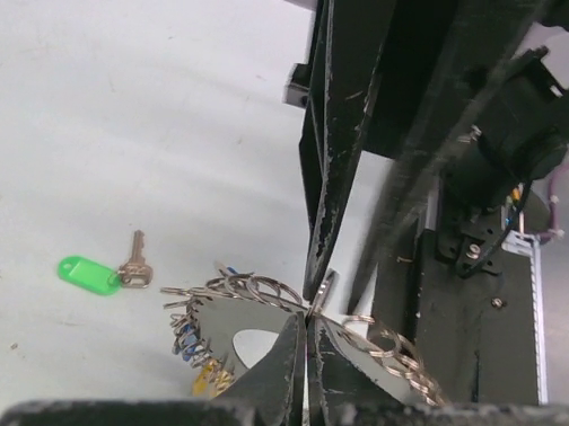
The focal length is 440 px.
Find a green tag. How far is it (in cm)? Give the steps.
Pixel: (79, 271)
Opposite edges: (60, 263), (120, 287)
Size in pixels = √((120 - 60)² + (287 - 263)²) = 65 px
Actual size ≈ 5.0 cm
Distance = focal length × actual size / size in pixels = 440 × 5.0 / 65 = 33.8 cm
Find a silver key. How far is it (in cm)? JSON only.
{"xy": [134, 273], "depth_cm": 34.7}
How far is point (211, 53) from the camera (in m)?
0.497
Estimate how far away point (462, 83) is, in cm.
12.9
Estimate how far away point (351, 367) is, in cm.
9.9
